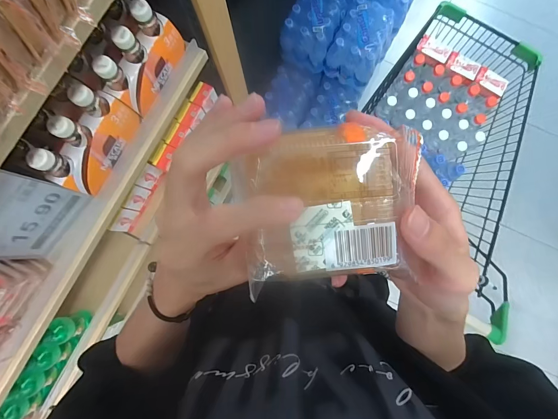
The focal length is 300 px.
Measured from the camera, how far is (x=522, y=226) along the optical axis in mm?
1553

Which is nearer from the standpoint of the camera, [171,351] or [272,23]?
[171,351]

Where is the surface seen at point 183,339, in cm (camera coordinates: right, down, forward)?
(-9.9, 13.7, 33.6)

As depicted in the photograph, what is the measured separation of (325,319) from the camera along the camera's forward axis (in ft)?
1.144

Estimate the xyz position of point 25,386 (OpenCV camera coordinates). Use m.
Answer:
(-0.557, 0.392, 0.734)

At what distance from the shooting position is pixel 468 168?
37.16 inches

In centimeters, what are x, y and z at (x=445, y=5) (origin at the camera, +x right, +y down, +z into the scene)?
(49.5, -60.1, 84.8)

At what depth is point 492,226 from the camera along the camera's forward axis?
0.737m

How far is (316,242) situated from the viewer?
16.9 centimetres

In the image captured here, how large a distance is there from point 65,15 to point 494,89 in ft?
3.615

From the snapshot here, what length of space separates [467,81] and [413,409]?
3.376ft

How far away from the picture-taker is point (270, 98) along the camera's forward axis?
1270 mm

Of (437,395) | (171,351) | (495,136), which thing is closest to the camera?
(437,395)

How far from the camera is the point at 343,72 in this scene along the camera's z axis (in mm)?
1204

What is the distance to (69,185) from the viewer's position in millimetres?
540

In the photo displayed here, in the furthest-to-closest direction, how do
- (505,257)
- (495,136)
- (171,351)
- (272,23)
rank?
1. (272,23)
2. (505,257)
3. (495,136)
4. (171,351)

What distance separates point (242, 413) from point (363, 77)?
1.212 metres

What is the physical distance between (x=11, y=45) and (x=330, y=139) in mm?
392

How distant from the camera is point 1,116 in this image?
373 mm

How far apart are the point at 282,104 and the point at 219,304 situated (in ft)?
3.370

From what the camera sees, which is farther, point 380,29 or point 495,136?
point 380,29

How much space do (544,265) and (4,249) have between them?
1.967 metres

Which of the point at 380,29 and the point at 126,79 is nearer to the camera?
the point at 126,79
